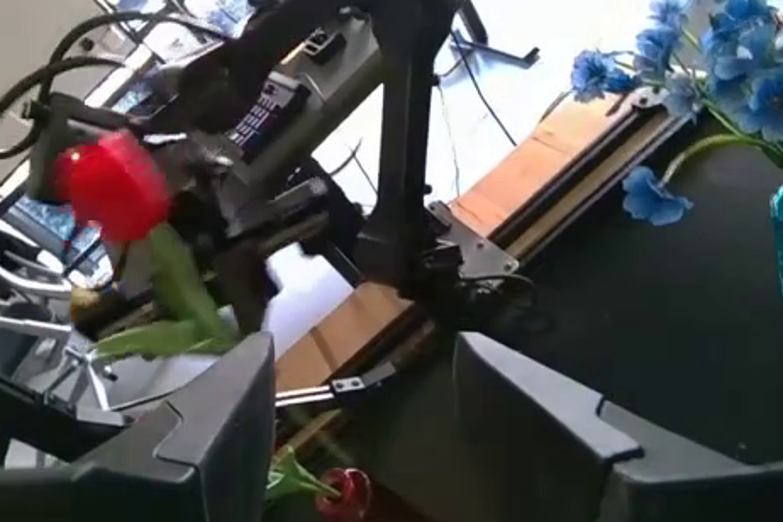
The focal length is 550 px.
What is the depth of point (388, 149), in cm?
55.1
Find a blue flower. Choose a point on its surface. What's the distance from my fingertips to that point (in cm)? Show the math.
Where the fingertips would meet: at (379, 354), depth ≈ 10.9 cm
Blue flower: at (651, 204), depth ≈ 30.1 cm
Forward = object depth − fingertip depth = 30.1 − 10.9 = 19.2 cm
Right of the fingertips ≈ 16.8 cm
Down from the fingertips ≈ -5.0 cm
Distance = √(forward² + right² + down²) = √(19.2² + 16.8² + (-5.0)²) = 26.0 cm
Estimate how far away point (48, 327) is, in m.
2.222
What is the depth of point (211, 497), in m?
0.061
